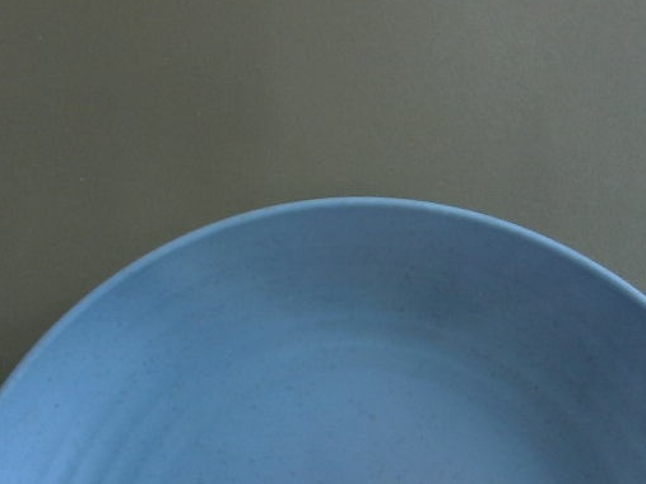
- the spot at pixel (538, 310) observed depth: 16.5 cm
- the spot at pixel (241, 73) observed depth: 20.7 cm
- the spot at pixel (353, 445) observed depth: 17.4 cm
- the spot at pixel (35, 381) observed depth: 15.7 cm
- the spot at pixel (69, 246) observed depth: 19.6 cm
